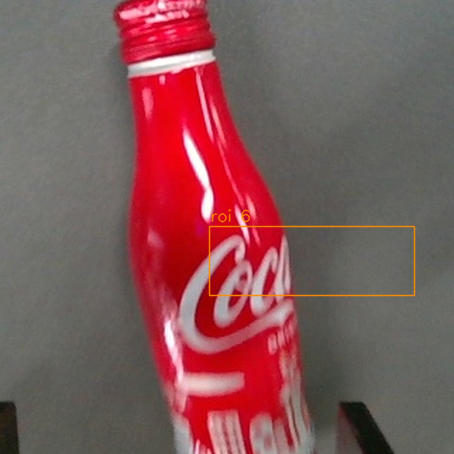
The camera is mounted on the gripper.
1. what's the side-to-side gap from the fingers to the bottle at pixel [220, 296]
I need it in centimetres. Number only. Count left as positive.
-1.4
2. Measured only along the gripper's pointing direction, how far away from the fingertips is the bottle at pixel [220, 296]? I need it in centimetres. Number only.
0.5
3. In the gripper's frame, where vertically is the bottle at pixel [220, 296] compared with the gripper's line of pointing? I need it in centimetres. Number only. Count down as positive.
-3.3
